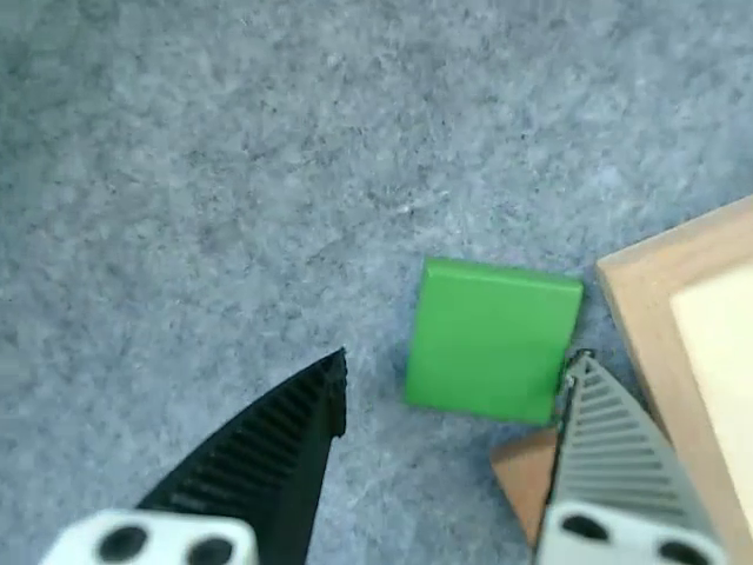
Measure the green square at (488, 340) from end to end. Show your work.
True size: about 3.4 cm
Edges: (414, 328), (564, 353)
Apparent size = sqrt((564 - 414)^2 + (353 - 328)^2) = 152 px
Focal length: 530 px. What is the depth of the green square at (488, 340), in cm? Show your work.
Depth = focal length * true size / apparent size = 530 * 3.4 / 152 = 11.9 cm
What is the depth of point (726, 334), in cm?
12.3
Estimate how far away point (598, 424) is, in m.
0.098
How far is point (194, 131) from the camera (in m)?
0.124
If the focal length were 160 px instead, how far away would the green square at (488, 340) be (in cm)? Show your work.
Depth = focal length * true size / apparent size = 160 * 3.4 / 152 = 3.6 cm
